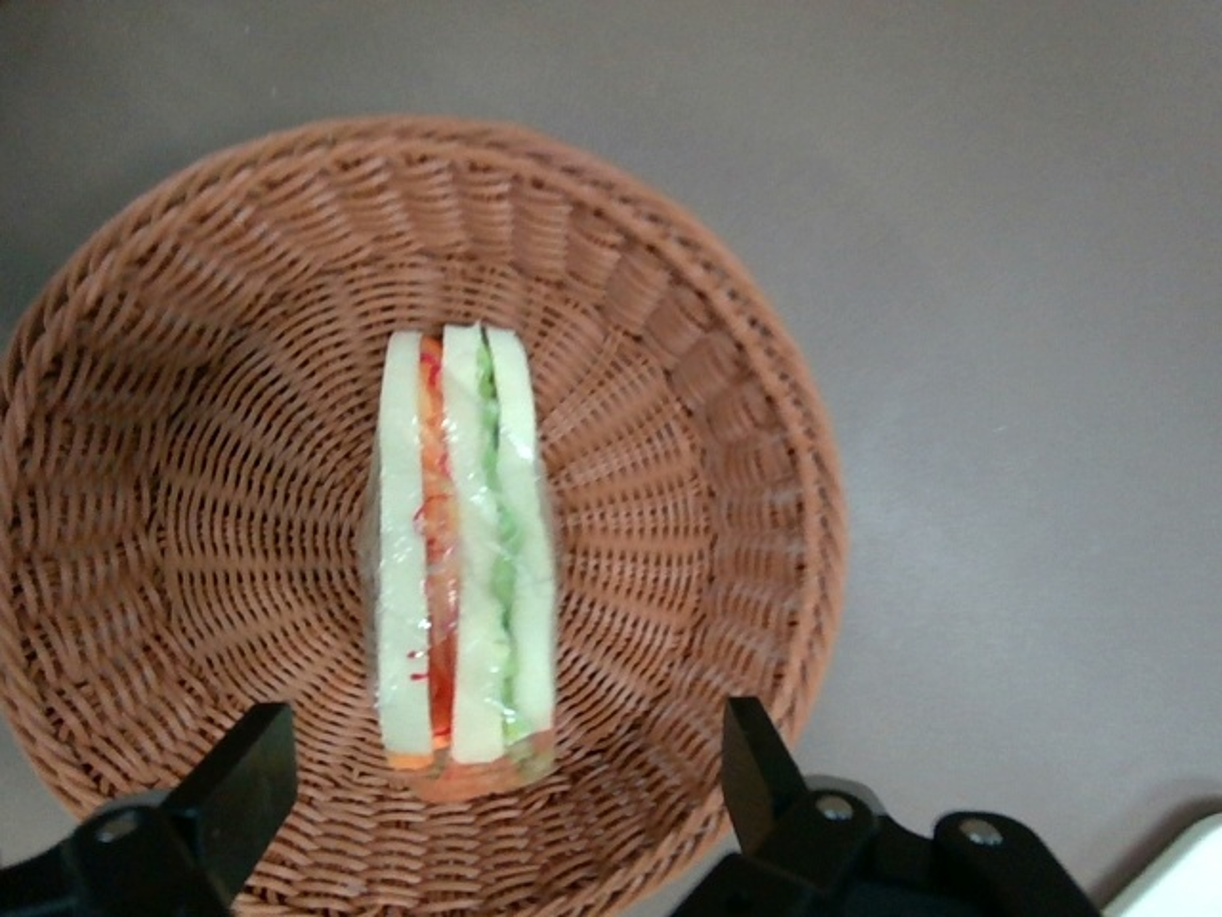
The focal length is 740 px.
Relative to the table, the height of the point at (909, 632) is 0.0 inches.
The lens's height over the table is 12.0 inches.
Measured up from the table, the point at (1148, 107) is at 0.0 inches.
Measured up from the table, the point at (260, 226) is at 1.6 inches.
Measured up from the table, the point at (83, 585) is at 1.0 inches.
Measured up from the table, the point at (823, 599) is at 2.2 inches.
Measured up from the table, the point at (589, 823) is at 1.2 inches.
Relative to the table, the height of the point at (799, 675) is 2.2 inches.
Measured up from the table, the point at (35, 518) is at 1.5 inches.
